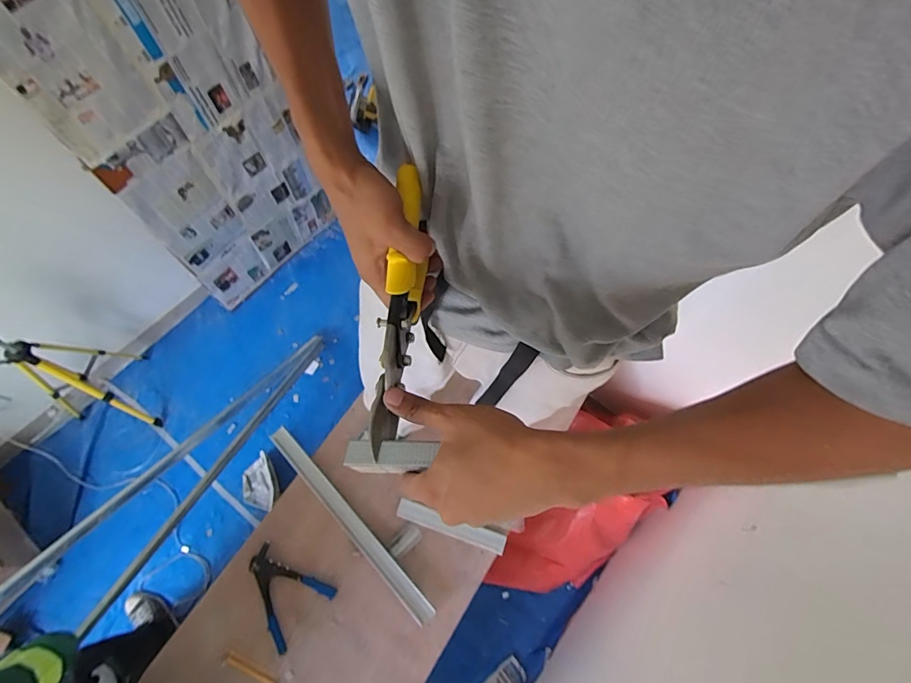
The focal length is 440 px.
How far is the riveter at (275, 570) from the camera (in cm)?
117.3
